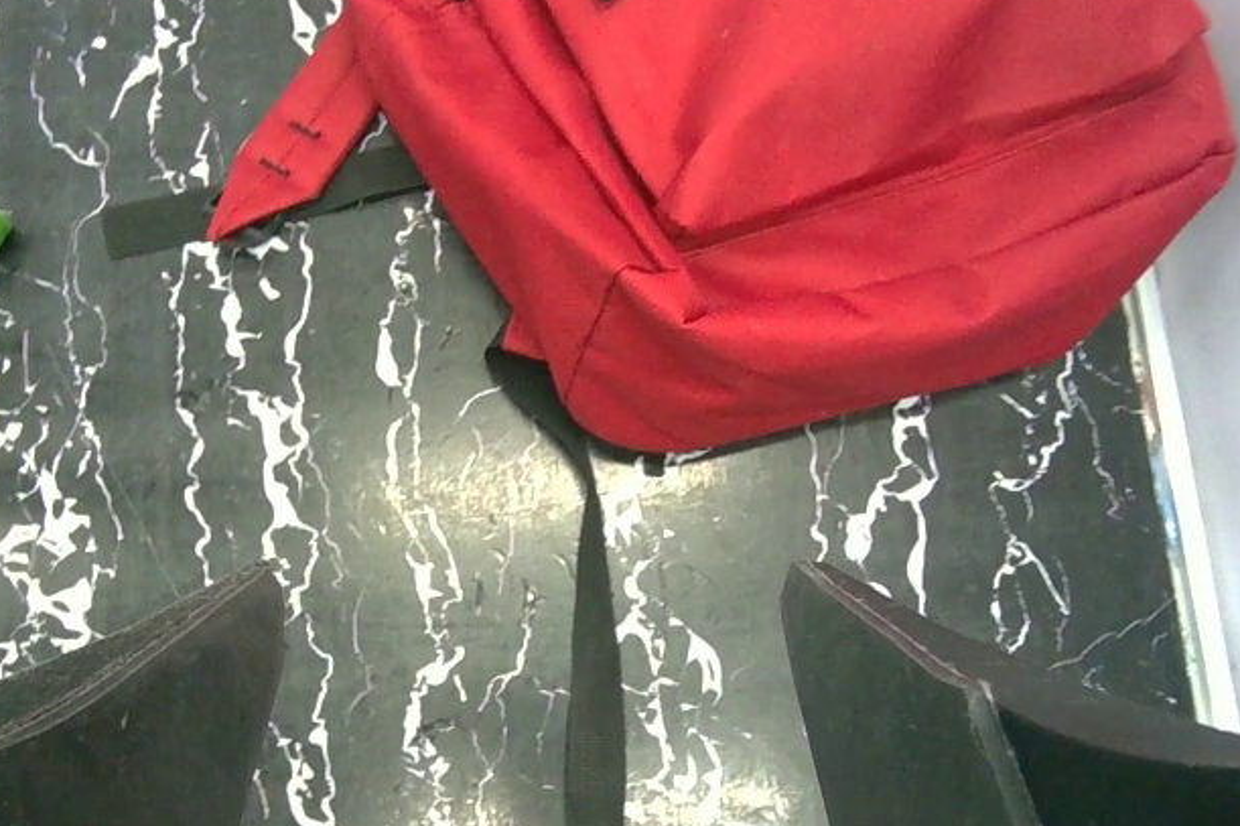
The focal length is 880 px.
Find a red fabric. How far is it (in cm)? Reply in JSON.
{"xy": [816, 187], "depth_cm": 32.4}
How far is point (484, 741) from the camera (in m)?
0.377
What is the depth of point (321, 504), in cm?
38.9
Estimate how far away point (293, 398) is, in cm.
39.5
